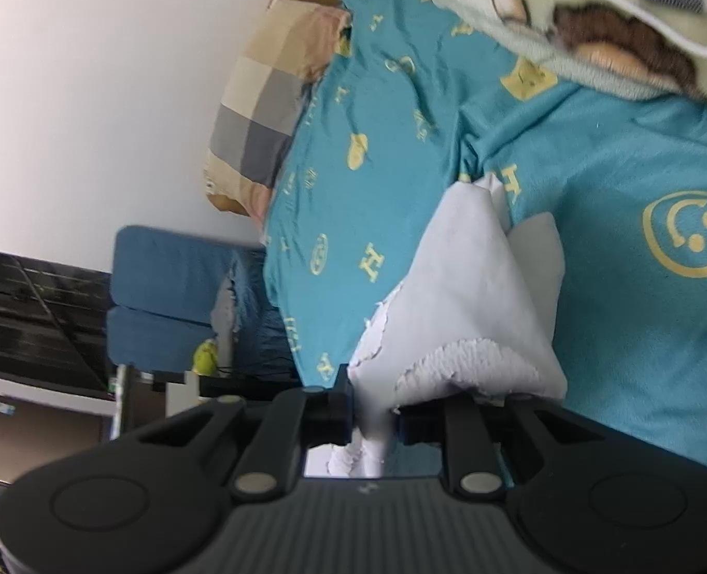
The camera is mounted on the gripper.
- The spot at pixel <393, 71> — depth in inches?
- The camera is 23.2 inches from the spot at pixel <393, 71>.
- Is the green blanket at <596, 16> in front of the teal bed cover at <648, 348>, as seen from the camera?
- Yes
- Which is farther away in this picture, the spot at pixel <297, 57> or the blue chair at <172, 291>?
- That's the blue chair at <172, 291>.
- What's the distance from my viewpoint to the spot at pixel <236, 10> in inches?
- Its depth is about 42.3 inches.
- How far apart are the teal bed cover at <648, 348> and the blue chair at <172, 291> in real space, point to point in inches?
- It's about 64.6 inches.
